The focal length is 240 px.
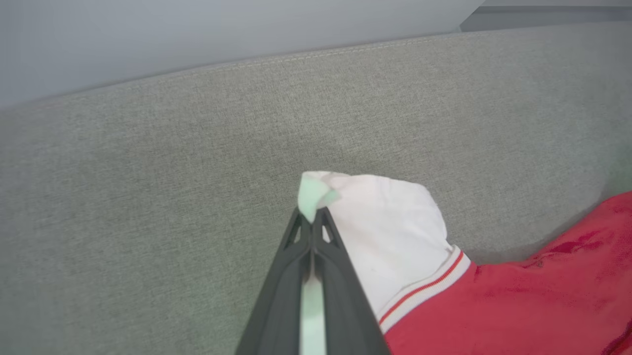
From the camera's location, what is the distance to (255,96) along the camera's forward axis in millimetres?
192

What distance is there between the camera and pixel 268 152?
0.599 feet

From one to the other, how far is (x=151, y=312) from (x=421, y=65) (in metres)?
0.293

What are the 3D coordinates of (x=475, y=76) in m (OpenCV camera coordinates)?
(0.161, -0.095, 0.239)

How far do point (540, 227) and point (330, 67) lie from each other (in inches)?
9.47

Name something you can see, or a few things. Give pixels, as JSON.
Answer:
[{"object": "pale plain wall", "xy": [197, 29]}, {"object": "darker grey strip", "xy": [548, 17]}]

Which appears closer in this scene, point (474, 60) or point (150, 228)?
point (150, 228)

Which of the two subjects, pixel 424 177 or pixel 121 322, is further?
pixel 424 177

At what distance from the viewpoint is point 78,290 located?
14.6 centimetres

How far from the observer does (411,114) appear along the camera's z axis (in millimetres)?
213

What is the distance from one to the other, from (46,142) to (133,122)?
60 millimetres

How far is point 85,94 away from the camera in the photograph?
17.1cm

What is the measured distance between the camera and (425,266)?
16.2 centimetres

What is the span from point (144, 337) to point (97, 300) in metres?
0.038

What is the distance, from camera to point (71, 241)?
0.494ft

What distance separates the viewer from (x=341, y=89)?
0.206 meters

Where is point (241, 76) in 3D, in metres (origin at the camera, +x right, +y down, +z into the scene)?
(-0.060, -0.076, 0.195)
